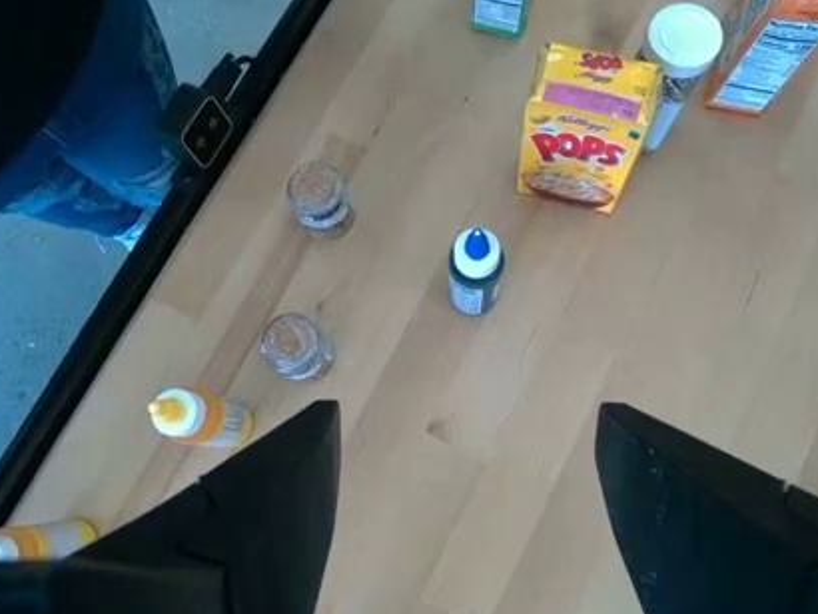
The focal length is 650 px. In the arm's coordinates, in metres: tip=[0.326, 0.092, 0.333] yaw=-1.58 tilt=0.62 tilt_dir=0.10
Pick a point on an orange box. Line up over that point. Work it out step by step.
Orange box: at (787, 14)
Where the gripper would land: (469, 478)
Offset right in the image ≈ 0.195 m
Offset up in the image ≈ 0.268 m
Image right, in the arm's axes = (cos(yaw), sin(yaw)) = (cos(-1.58), sin(-1.58)) = (-0.009, -1.000)
Image up, in the arm's axes = (-sin(yaw), cos(yaw)) = (1.000, -0.009)
Move = offset right × image right + offset up × image up = 0.195 × (-0.009, -1.000) + 0.268 × (1.000, -0.009) = (0.266, -0.197) m
New position = tip + move = (0.326, 0.092) + (0.266, -0.197) = (0.592, -0.105) m
Length of the move = √(0.266² + (-0.197)²) = 0.331 m
Already lined up (within 0.02 m)? 0.331 ≥ 0.02, so no
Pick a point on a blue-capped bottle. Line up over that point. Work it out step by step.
Blue-capped bottle: at (477, 258)
Where the gripper would land: (469, 478)
Offset right in the image ≈ 0.006 m
Offset up in the image ≈ 0.121 m
Image right, in the arm's axes = (cos(yaw), sin(yaw)) = (cos(-1.58), sin(-1.58)) = (-0.009, -1.000)
Image up, in the arm's axes = (-sin(yaw), cos(yaw)) = (1.000, -0.009)
Move = offset right × image right + offset up × image up = 0.006 × (-0.009, -1.000) + 0.121 × (1.000, -0.009) = (0.121, -0.007) m
New position = tip + move = (0.326, 0.092) + (0.121, -0.007) = (0.447, 0.085) m
Length of the move = √(0.121² + (-0.007)²) = 0.121 m
Already lined up (within 0.02 m)? 0.121 ≥ 0.02, so no
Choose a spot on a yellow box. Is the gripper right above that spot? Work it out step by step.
Yellow box: at (591, 104)
Where the gripper would land: (469, 478)
Offset right in the image ≈ 0.072 m
Offset up in the image ≈ 0.204 m
Image right, in the arm's axes = (cos(yaw), sin(yaw)) = (cos(-1.58), sin(-1.58)) = (-0.009, -1.000)
Image up, in the arm's axes = (-sin(yaw), cos(yaw)) = (1.000, -0.009)
Move = offset right × image right + offset up × image up = 0.072 × (-0.009, -1.000) + 0.204 × (1.000, -0.009) = (0.203, -0.074) m
New position = tip + move = (0.326, 0.092) + (0.203, -0.074) = (0.529, 0.018) m
Length of the move = √(0.203² + (-0.074)²) = 0.216 m
Lined up (within 0.02 m)? 0.216 ≥ 0.02, so no
